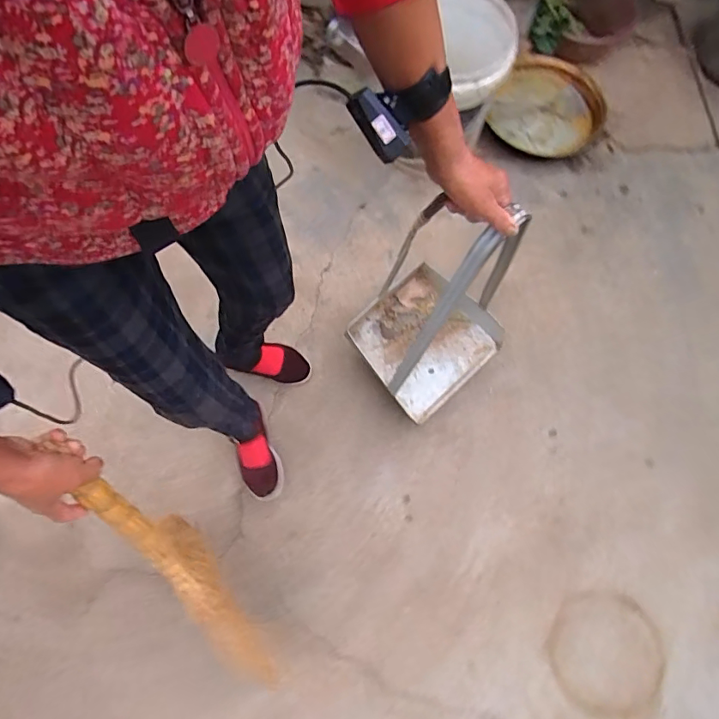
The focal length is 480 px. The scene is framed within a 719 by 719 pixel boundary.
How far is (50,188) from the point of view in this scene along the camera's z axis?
253 mm

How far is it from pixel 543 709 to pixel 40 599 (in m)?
1.13

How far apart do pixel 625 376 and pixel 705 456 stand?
26.1 cm

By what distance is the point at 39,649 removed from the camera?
3.393ft

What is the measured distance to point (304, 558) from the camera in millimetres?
1093

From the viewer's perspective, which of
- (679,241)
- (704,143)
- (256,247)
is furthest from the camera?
(704,143)

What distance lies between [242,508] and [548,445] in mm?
743

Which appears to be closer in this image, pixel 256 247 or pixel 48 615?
pixel 256 247

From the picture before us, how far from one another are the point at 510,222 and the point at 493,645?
0.93 m

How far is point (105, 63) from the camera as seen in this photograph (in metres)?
0.17

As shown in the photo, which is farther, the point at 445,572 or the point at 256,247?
the point at 445,572

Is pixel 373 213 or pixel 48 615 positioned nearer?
pixel 48 615

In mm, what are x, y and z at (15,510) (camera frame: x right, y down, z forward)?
(-840, 367, 1168)

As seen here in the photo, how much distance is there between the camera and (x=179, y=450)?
117.1cm

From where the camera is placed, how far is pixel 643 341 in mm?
1299

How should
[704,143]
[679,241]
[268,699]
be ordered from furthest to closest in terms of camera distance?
[704,143] > [679,241] > [268,699]

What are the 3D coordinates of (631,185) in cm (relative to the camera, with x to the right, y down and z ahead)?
(78.2, -49.9, 137.6)

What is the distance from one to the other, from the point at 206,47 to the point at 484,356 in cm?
103.7

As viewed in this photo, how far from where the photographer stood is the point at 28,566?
110.9 centimetres

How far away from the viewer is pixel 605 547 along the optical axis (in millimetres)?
1100

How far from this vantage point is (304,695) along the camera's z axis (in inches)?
38.91

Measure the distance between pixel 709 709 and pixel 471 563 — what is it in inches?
21.33

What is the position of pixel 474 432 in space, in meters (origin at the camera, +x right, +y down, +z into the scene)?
(0.281, 0.180, 1.178)
